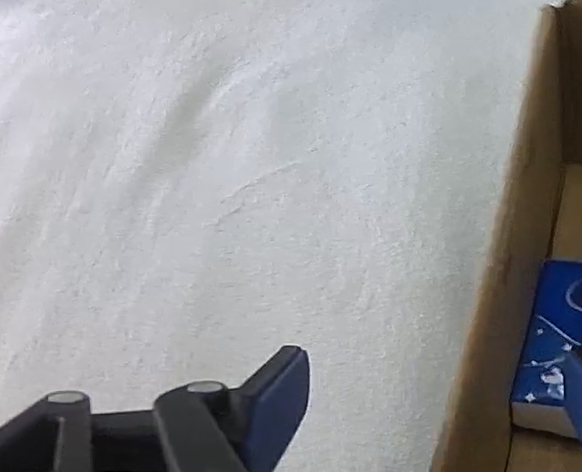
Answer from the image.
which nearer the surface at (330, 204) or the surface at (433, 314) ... The surface at (433, 314)
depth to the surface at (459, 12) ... 421 millimetres
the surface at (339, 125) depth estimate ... 390 millimetres
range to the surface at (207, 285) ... 349 millimetres
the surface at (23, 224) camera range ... 457 millimetres
